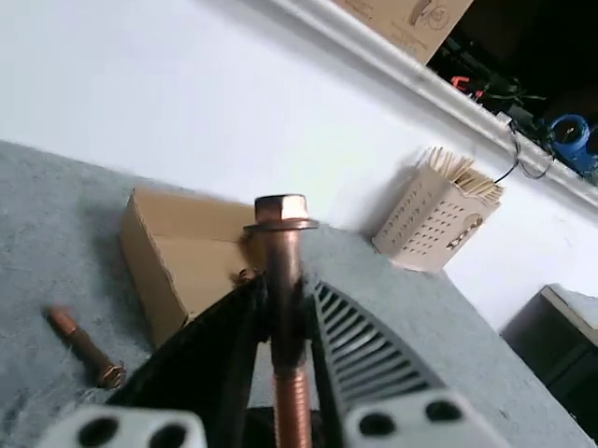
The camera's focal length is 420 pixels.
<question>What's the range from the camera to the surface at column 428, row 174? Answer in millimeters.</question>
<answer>690 millimeters</answer>
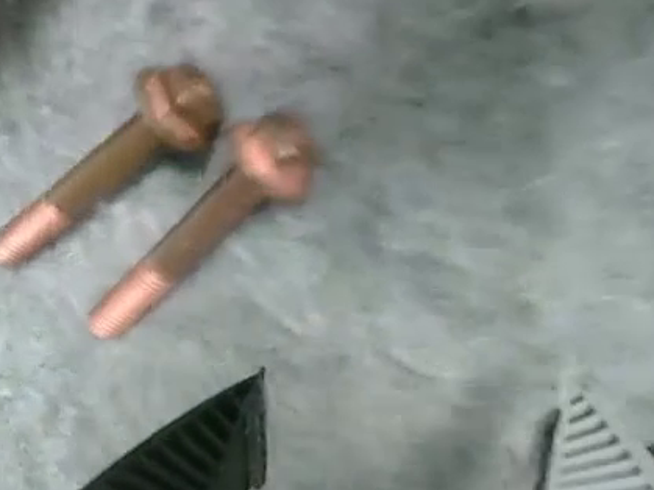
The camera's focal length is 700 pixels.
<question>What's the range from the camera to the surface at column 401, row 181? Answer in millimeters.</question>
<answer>153 millimeters</answer>
